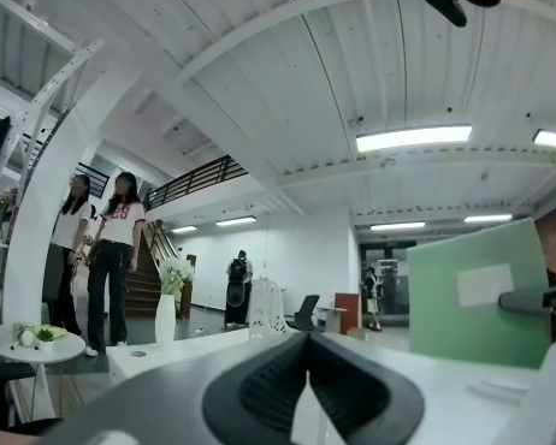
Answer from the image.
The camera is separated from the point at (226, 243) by 465 centimetres.
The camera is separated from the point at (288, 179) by 287 centimetres.
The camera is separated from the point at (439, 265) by 23 centimetres.
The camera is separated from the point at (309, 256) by 350 centimetres.
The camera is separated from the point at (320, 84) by 152 centimetres.
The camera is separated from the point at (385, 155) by 220 centimetres.
